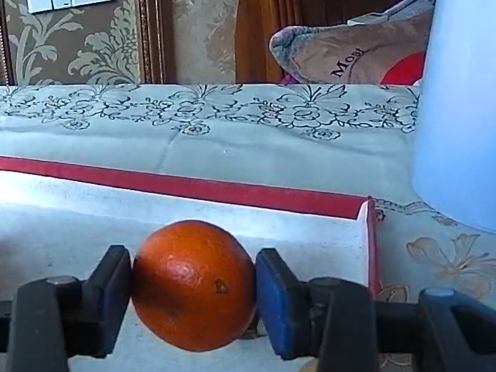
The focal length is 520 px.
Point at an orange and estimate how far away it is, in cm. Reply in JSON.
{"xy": [193, 276], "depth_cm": 12.6}
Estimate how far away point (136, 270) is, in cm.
13.4
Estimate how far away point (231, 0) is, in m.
1.252
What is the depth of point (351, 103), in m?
0.540
